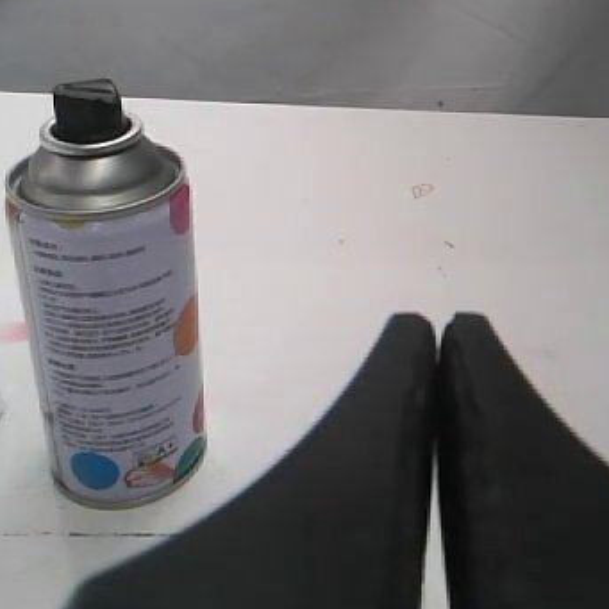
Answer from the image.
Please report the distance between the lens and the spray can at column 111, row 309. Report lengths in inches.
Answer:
That's 11.9 inches.
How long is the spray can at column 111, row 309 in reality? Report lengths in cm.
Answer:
It's 16.4 centimeters long.
